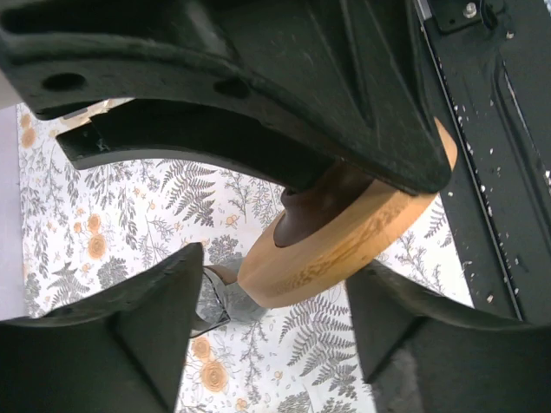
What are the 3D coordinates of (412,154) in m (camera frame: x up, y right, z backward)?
(0.016, 0.042, -0.104)

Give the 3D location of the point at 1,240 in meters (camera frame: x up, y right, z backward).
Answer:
(-0.061, -0.489, -0.597)

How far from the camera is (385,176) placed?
0.341 feet

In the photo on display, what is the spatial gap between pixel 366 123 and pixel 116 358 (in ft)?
0.28

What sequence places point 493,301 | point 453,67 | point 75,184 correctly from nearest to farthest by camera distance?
point 493,301, point 453,67, point 75,184

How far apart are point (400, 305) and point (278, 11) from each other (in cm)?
8.1

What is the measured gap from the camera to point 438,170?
109 mm

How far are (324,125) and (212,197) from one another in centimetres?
42.1

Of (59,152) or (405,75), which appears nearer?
(405,75)

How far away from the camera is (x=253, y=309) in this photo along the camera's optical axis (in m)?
0.42

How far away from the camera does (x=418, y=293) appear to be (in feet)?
0.30

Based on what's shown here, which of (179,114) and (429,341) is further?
(179,114)

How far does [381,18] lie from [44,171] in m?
0.70

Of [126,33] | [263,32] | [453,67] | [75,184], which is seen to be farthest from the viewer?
[75,184]

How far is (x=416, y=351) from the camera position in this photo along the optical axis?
0.07 metres

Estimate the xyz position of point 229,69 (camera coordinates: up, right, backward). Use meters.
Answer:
(0.029, -0.010, -0.071)

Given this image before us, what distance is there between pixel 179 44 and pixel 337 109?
0.149 feet

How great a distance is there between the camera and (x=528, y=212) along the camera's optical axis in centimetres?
35.6

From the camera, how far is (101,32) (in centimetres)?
5.9

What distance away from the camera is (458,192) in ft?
1.27

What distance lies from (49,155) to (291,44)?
694 millimetres

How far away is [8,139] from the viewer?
0.66 metres
